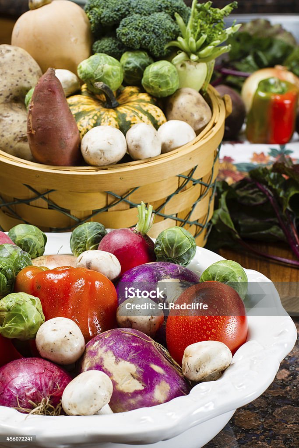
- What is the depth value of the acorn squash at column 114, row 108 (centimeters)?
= 95.4
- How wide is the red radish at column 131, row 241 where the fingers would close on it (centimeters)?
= 4.5
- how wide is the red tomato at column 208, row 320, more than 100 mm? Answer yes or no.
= no
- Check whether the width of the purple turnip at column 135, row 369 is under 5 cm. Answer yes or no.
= no
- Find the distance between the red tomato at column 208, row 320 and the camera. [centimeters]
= 62.7
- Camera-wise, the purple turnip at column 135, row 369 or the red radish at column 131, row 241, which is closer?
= purple turnip
